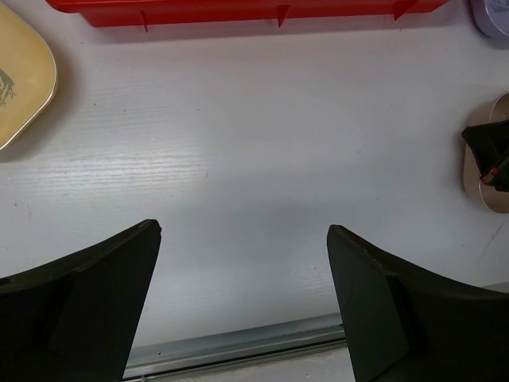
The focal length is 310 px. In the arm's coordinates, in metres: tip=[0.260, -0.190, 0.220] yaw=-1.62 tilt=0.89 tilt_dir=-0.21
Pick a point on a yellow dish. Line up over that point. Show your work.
Yellow dish: at (27, 61)
Spot straight below the gripper: (213, 207)
Error right in the image ≈ -0.188 m
Error up in the image ≈ 0.146 m
Image right, in the arm's axes = (cos(yaw), sin(yaw)) = (cos(-1.62), sin(-1.62)) = (-0.049, -0.999)
Image up, in the arm's axes = (-sin(yaw), cos(yaw)) = (0.999, -0.049)
Move = error right * image right + error up * image up = -0.188 * (-0.049, -0.999) + 0.146 * (0.999, -0.049) = (0.155, 0.181) m
New position = tip + move = (0.260, -0.190) + (0.155, 0.181) = (0.415, -0.009) m
Length of the move = sqrt(0.155^2 + 0.181^2) = 0.238 m
Lined up to begin with (within 0.02 m)? 0.238 >= 0.02, so no
